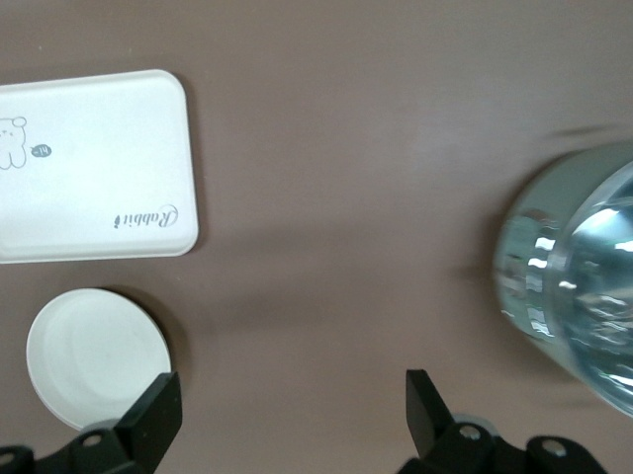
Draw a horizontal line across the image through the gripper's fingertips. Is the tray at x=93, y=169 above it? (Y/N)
Y
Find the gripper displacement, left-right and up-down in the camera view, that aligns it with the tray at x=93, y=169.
26.3 centimetres left; 10.9 centimetres up
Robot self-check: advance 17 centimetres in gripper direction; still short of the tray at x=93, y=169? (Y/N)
Y
